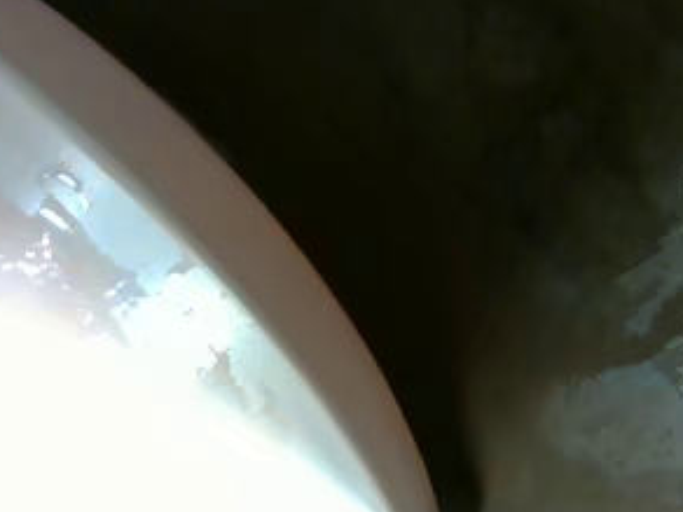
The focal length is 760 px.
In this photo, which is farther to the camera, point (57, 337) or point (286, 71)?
point (57, 337)

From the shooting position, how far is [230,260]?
0.080 m

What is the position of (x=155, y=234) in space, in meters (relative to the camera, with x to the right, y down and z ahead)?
(-0.020, -0.002, 0.086)

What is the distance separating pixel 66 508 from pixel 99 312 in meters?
0.040

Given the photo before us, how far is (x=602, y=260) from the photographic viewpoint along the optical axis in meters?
0.071

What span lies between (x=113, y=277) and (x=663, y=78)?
65mm

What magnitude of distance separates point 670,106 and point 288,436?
6.0 centimetres

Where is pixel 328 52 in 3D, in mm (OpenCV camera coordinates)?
(-1, -19, 71)

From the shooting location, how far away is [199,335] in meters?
0.094

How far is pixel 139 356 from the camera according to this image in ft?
0.323

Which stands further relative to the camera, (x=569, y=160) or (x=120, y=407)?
(x=120, y=407)

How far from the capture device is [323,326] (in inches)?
3.22

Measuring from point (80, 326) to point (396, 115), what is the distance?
51mm

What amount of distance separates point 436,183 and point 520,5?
0.019m

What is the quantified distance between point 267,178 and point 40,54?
0.079 ft

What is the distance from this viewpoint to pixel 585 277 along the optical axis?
7.2 cm

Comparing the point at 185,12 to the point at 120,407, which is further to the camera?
the point at 120,407

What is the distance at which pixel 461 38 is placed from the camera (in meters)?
0.065

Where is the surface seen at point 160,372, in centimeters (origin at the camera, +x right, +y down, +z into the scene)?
(-2.2, 1.5, 9.9)

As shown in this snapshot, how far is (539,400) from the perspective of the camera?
8.3 cm

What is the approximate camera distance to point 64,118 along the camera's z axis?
0.264 ft
